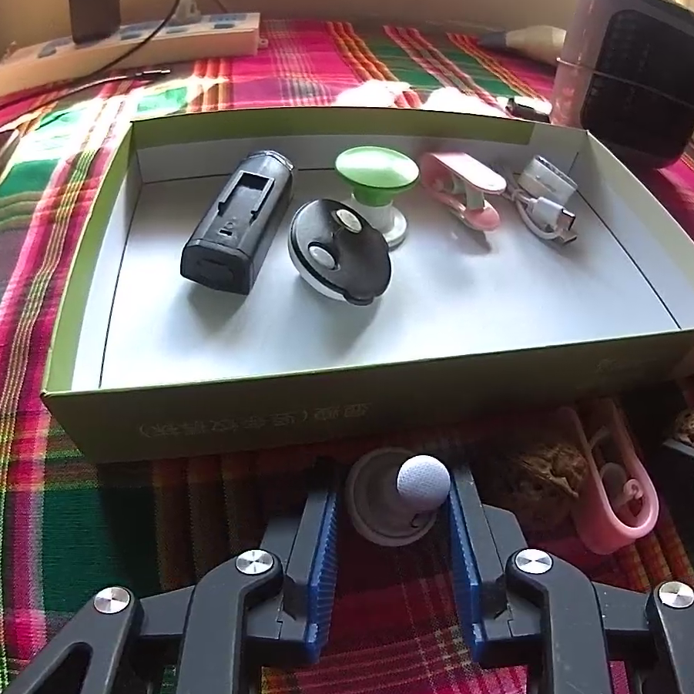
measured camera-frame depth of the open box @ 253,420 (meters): 0.114
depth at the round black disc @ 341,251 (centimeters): 15.6
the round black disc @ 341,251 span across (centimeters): 4.0
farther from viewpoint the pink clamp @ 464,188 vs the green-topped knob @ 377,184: pink clamp
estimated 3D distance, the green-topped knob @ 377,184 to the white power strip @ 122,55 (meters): 0.307
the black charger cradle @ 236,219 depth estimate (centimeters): 15.6
